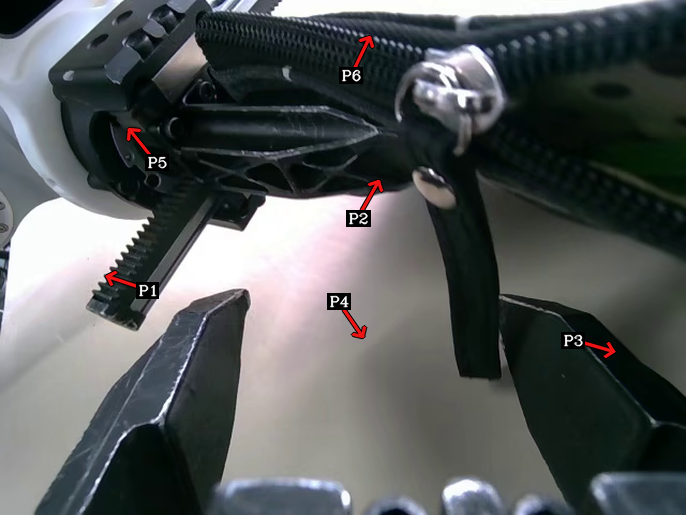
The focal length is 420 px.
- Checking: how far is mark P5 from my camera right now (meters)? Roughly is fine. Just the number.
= 0.10
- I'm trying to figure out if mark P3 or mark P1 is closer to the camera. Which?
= mark P3
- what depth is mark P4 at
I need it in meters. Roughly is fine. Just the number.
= 0.12
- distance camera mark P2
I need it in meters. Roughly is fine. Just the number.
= 0.09
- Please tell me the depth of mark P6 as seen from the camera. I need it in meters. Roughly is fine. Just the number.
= 0.06
